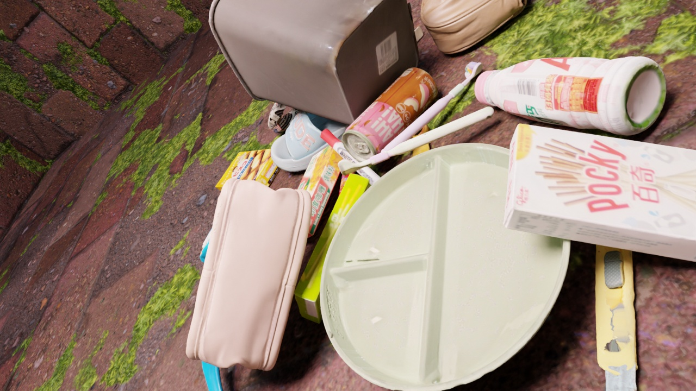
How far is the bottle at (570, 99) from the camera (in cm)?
50.8
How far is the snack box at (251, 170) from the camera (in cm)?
92.1
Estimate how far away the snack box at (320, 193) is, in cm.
71.6
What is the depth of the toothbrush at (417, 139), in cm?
58.4
